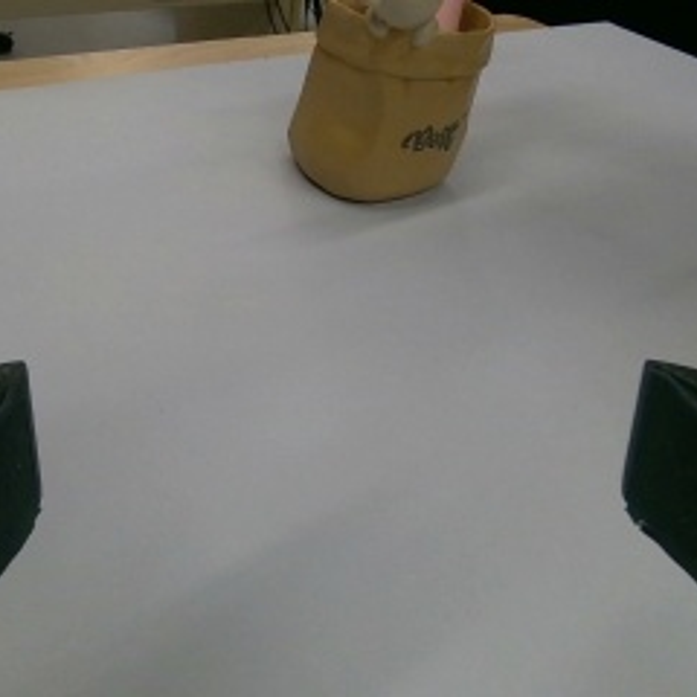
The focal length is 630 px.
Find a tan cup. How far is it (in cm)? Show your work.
Position in the image: (381, 111)
Opposite edges: (308, 72), (465, 117)
Apparent span = sqrt((465 - 308)^2 + (117 - 72)^2) = 163 px
Real span ≈ 7.4 cm
Distance = focal length * real span / apparent span = 630 * 7.4 / 163 = 28.6 cm
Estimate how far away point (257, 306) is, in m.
0.23
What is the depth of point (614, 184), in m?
0.35
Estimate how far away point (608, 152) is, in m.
0.38
